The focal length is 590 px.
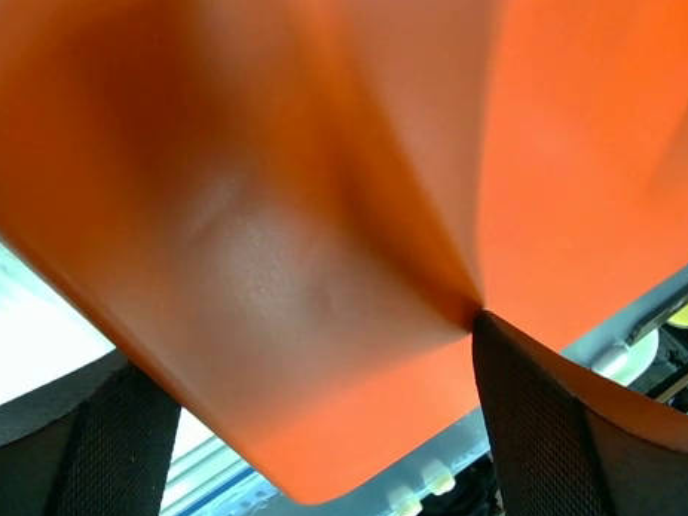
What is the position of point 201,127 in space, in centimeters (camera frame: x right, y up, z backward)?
(-1.9, 1.7, -7.6)

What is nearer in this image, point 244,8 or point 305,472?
point 244,8

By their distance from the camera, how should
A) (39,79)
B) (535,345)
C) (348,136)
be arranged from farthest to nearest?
1. (535,345)
2. (348,136)
3. (39,79)

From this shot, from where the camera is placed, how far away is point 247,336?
107 millimetres

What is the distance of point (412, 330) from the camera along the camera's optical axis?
0.132 metres

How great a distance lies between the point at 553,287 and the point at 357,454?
7.1cm

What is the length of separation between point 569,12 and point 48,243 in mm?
92

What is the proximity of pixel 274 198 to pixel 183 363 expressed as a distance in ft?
0.121

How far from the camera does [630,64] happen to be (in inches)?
4.77

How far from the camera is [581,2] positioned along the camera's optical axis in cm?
10.1

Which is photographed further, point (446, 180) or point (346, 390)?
point (346, 390)

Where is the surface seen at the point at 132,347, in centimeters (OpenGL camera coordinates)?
(-3.5, -1.5, -9.7)

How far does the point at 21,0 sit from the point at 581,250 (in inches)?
5.45

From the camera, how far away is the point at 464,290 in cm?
13.3

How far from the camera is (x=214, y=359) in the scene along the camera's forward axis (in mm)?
108

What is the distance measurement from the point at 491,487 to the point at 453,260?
41.10 inches

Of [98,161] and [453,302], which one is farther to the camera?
[453,302]

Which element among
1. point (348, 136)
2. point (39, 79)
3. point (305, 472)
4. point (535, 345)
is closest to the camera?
point (39, 79)

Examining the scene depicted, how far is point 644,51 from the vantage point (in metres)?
0.121

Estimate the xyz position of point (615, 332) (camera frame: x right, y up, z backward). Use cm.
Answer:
(33.3, -9.1, -71.3)

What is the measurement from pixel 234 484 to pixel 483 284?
0.843 ft

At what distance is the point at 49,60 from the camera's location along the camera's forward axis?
0.062 metres

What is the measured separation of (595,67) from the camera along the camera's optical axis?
11.4 cm
